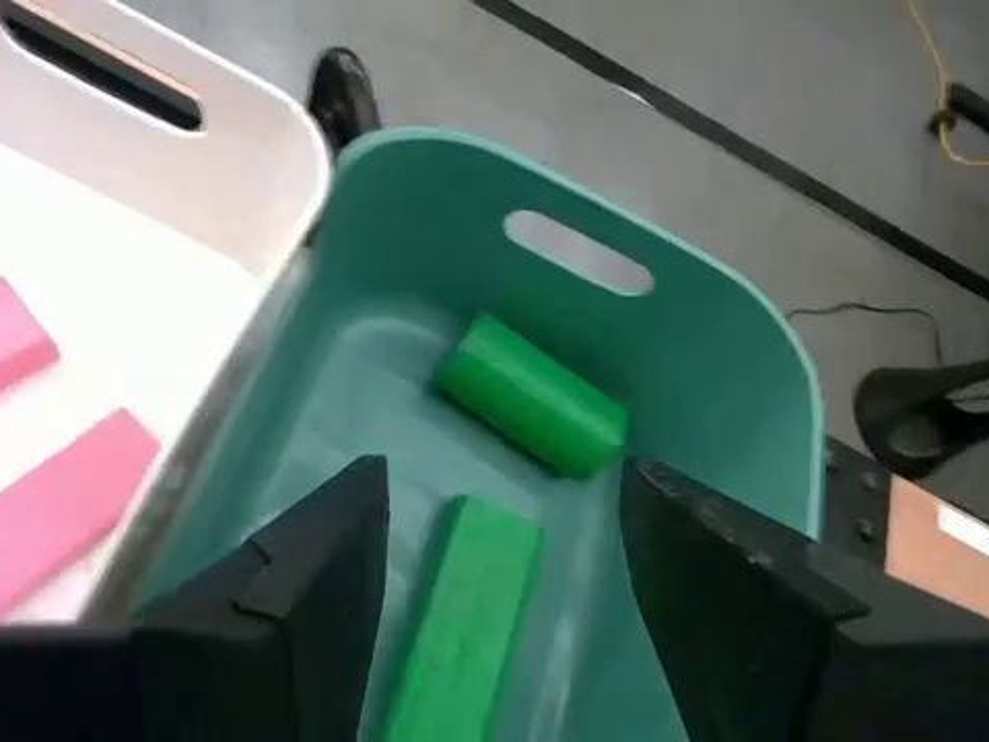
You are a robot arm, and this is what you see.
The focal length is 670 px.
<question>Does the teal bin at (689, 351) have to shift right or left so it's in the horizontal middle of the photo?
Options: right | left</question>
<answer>left</answer>
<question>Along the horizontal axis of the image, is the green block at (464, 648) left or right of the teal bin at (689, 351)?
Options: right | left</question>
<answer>left</answer>
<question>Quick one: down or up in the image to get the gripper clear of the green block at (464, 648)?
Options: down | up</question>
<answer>up</answer>
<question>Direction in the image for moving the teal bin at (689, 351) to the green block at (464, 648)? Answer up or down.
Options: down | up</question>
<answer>down</answer>
